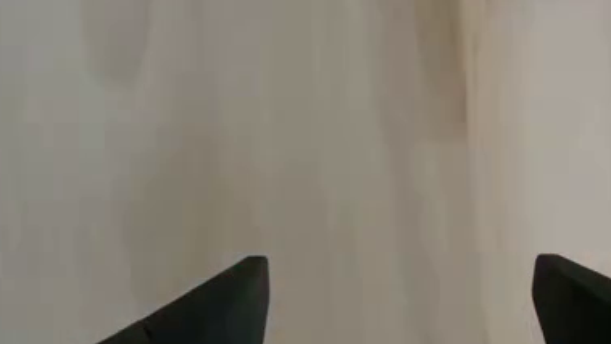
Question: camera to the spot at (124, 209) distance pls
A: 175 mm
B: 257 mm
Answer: A

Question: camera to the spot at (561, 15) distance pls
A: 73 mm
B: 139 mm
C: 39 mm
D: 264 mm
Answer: D

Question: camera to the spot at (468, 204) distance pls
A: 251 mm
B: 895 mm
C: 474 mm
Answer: A

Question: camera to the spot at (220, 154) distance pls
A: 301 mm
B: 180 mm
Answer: B

